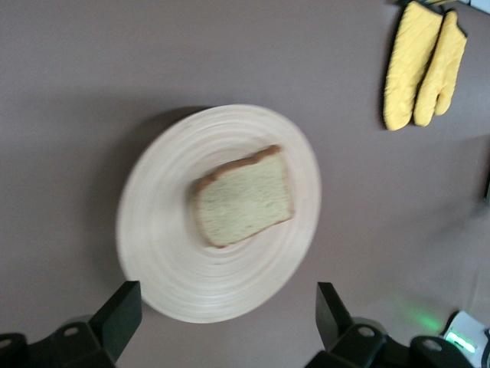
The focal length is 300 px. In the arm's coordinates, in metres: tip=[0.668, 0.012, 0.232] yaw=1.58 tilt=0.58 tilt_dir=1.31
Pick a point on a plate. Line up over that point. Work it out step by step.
Plate: pixel (194, 281)
Where the gripper would land: (139, 207)
Gap right in the image ≈ 0.066 m
Gap up in the image ≈ -0.124 m
Image right, in the arm's axes = (cos(yaw), sin(yaw)) = (cos(1.58), sin(1.58)) = (-0.009, 1.000)
Image up, in the arm's axes = (-sin(yaw), cos(yaw)) = (-1.000, -0.009)
Move = gap right · image right + gap up · image up = 0.066 · (-0.009, 1.000) + (-0.124) · (-1.000, -0.009) = (0.123, 0.067) m
Goal = tip + move = (0.668, 0.012) + (0.123, 0.067) = (0.791, 0.079) m
Length of the move = √(0.123² + 0.067²) = 0.140 m
Lined up already (within 0.02 m)? 0.140 ≥ 0.02, so no
